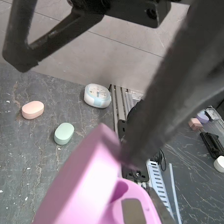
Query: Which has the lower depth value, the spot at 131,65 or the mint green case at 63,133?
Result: the mint green case at 63,133
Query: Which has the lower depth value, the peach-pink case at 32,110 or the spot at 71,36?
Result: the spot at 71,36
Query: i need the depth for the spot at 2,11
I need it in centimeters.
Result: It's roughly 54.1 cm from the lens.
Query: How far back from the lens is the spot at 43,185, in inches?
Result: It's roughly 13.4 in from the lens.
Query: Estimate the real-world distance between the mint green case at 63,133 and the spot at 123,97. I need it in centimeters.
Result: roughly 33.5 cm
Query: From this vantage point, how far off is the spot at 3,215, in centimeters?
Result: Approximately 28.4 cm.
